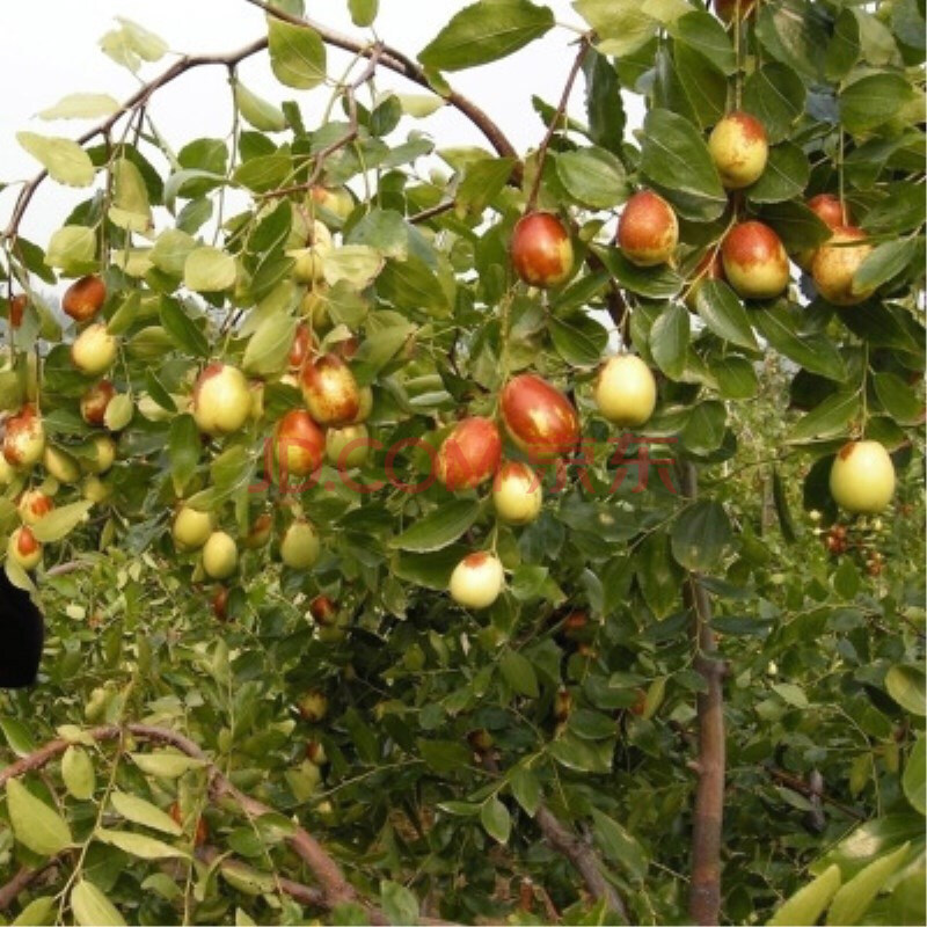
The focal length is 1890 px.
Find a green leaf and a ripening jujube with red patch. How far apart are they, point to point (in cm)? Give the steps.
Green leaf: pixel (681, 166), depth ≈ 81.7 cm
Ripening jujube with red patch: pixel (539, 417), depth ≈ 87.5 cm
Offset in the image plane ≈ 12.3 cm
Depth offset = 87.5 - 81.7 = 5.8 cm
Distance = √(offset in the image plane² + depth offset²) = √(12.3² + 5.8²) = 13.6 cm
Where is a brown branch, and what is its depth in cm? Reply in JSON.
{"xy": [555, 122], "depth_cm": 86.5}
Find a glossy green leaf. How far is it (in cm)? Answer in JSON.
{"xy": [36, 822], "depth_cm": 89.5}
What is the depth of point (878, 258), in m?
0.82
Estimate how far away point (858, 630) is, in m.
1.21
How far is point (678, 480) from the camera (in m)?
1.13
